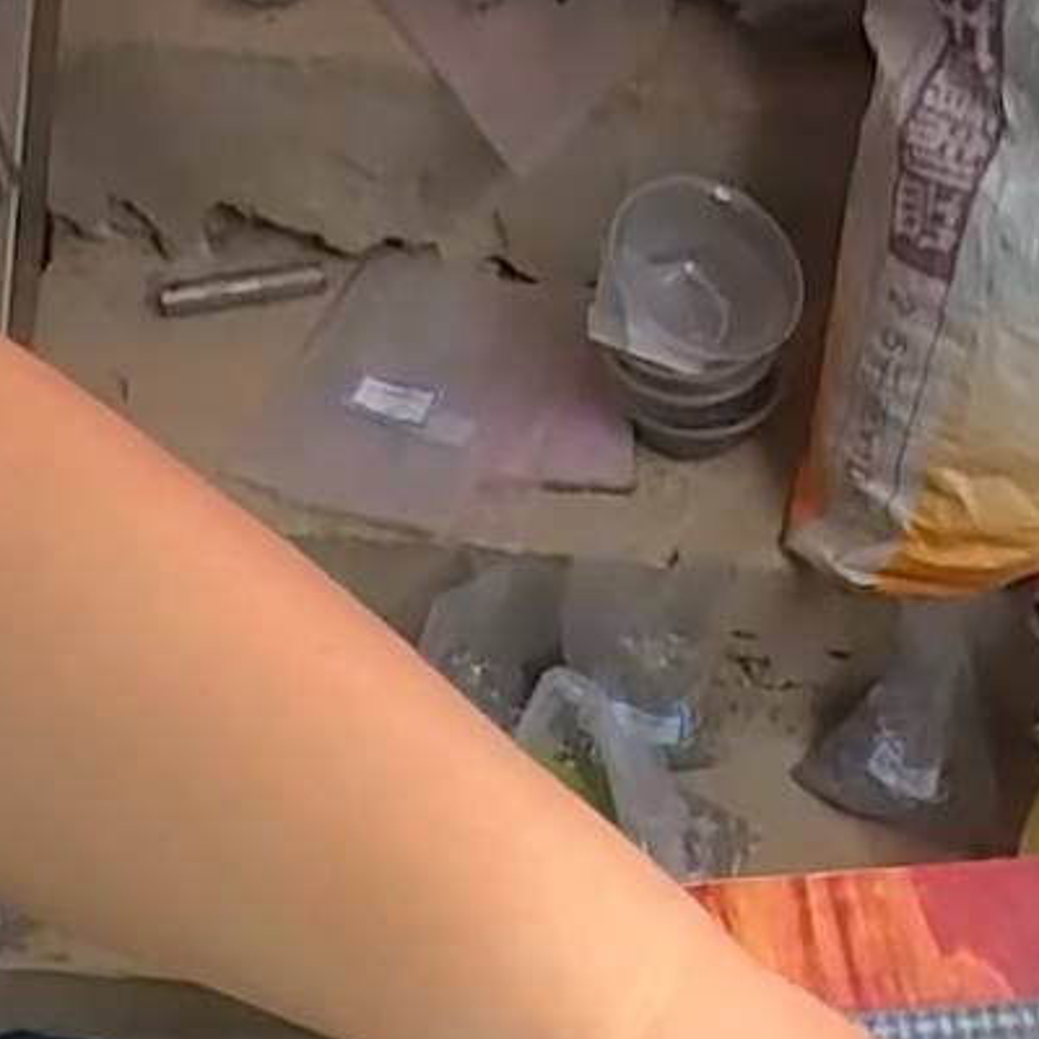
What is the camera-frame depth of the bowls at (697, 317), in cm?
93.1
